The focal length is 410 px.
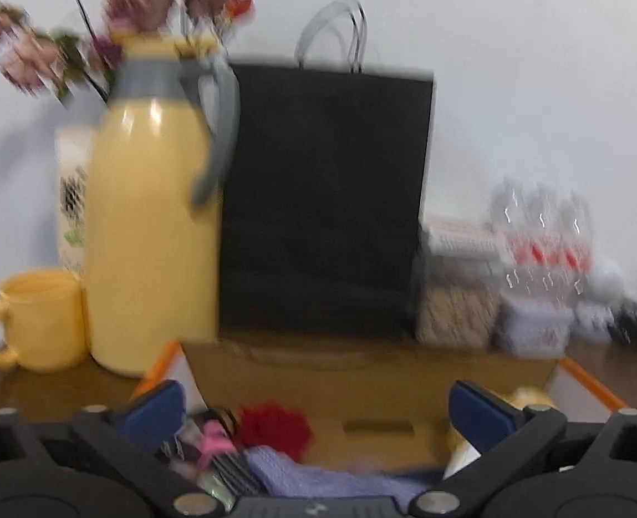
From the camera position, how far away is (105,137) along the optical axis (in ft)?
1.071

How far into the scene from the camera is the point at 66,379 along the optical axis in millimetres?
323

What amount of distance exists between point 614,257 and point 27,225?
103.3 cm

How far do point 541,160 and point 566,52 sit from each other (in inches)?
7.81

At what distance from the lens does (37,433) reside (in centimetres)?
7.6

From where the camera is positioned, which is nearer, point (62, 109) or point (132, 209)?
point (132, 209)

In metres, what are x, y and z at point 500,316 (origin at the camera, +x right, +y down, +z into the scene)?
(0.245, 0.075, 0.514)

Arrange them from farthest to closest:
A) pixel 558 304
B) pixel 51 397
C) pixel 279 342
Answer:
pixel 558 304
pixel 279 342
pixel 51 397

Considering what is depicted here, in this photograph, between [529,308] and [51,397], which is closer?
[51,397]

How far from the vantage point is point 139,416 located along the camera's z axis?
10.5cm

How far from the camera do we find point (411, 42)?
535 millimetres

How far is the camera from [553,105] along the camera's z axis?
21.68 inches

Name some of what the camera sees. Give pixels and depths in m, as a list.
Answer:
- purple woven pouch [321,480]: 0.190 m
- cardboard box [375,377]: 0.304 m
- yellow thermos jug [154,244]: 0.336 m
- red pompom [274,424]: 0.258 m
- yellow mug [35,321]: 0.317 m
- black paper bag [325,199]: 0.476 m

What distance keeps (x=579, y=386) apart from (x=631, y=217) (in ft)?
1.643

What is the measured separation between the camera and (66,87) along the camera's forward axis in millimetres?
381

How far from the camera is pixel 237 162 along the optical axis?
0.471 m

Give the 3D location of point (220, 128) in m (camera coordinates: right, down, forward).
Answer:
(-0.078, -0.105, 0.314)

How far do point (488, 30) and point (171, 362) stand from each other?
61.4cm
